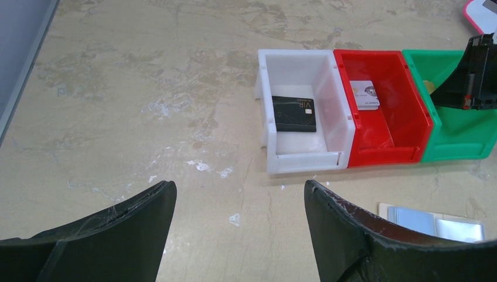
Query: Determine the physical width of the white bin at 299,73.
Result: 12.2 centimeters.
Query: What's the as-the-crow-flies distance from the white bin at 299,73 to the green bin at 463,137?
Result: 29.9 centimeters.
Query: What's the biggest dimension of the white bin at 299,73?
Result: 18.4 centimeters.
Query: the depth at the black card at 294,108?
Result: 42.8 centimeters.
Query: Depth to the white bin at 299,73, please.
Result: 42.0 centimeters.
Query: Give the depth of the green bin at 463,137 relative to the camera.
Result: 42.2 centimeters.
